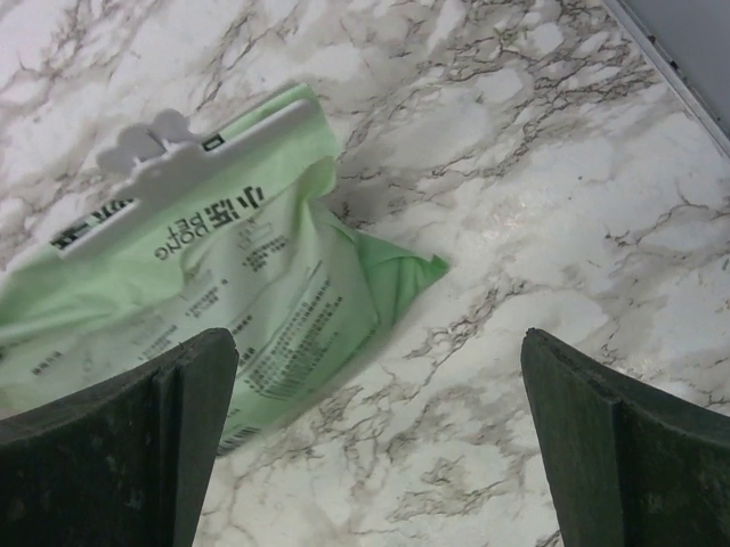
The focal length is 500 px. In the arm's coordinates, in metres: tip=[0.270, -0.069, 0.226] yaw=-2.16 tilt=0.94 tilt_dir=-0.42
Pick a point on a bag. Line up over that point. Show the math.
Bag: pixel (215, 247)
Where the gripper would land: (457, 316)
Gap right in the image ~ -0.119 m
Gap up in the image ~ 0.042 m
Image right, in the arm's axes = (cos(yaw), sin(yaw)) = (cos(-2.16), sin(-2.16)) = (-0.556, -0.831)
Image up, in the arm's axes = (-sin(yaw), cos(yaw)) = (0.831, -0.556)
Move = gap right * image right + gap up * image up = -0.119 * (-0.556, -0.831) + 0.042 * (0.831, -0.556) = (0.101, 0.076) m
Goal = tip + move = (0.270, -0.069) + (0.101, 0.076) = (0.371, 0.007) m
Length of the move = sqrt(0.101**2 + 0.076**2) = 0.126 m
Lined up to begin with (within 0.02 m)? 0.126 >= 0.02, so no
